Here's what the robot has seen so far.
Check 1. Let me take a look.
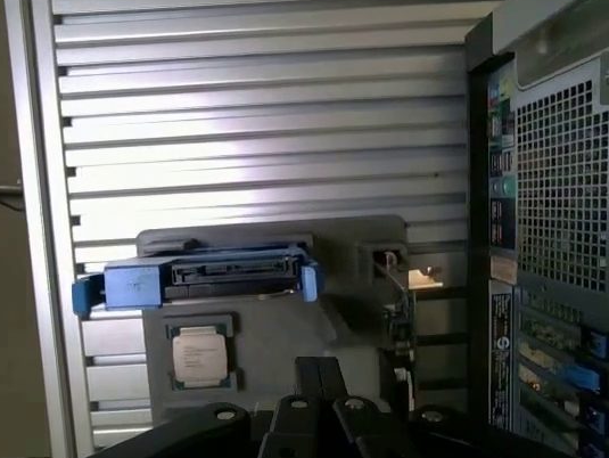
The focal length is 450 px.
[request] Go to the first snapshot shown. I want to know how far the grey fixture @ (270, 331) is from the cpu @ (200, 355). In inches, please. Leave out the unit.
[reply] 2.3
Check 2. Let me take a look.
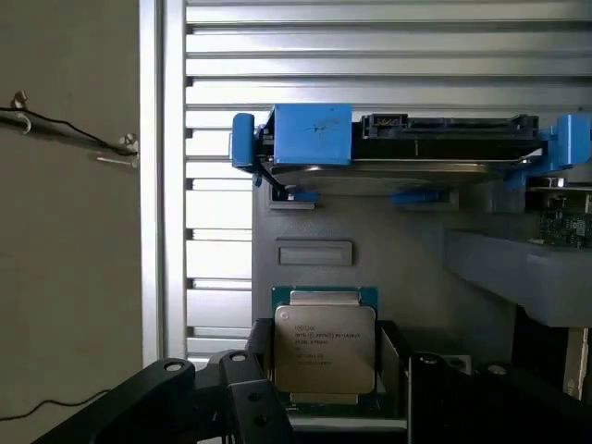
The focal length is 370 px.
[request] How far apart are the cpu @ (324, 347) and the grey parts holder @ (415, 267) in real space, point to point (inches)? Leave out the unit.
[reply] 6.0
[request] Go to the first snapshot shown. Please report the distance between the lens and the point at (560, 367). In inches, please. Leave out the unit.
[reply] 10.8
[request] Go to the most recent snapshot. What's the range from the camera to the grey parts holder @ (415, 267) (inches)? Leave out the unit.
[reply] 10.7
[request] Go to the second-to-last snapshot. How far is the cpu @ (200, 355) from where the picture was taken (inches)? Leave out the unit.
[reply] 13.5
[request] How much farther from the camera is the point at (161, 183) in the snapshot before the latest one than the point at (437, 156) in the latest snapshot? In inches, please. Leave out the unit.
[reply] 9.2
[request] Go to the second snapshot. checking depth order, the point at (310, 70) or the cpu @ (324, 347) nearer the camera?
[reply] cpu @ (324, 347)
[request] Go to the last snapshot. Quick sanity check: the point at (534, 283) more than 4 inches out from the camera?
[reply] Yes
